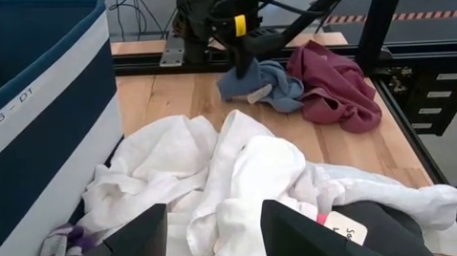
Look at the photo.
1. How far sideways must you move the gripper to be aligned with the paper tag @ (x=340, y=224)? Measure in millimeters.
129 millimeters to the right
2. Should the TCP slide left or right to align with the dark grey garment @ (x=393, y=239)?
right
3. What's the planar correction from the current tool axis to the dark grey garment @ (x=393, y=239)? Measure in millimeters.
189 millimeters to the right / 115 millimeters down
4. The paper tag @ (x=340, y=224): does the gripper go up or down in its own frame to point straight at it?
down
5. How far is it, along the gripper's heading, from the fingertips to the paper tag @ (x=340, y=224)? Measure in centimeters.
15.1 centimeters
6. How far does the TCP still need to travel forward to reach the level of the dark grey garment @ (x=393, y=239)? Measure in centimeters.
16.0 centimeters
